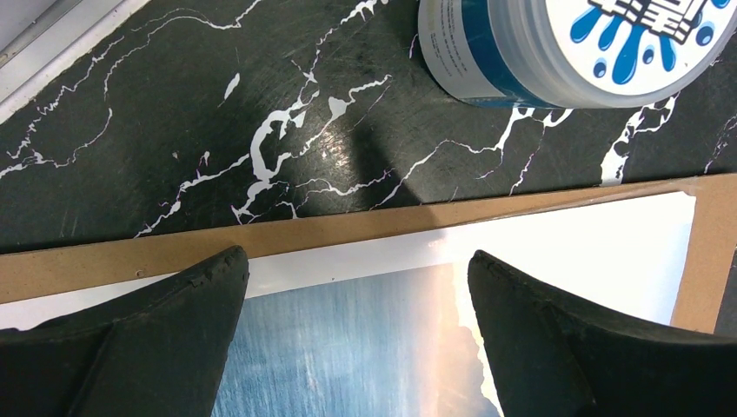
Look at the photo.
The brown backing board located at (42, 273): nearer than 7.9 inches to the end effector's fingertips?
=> Yes
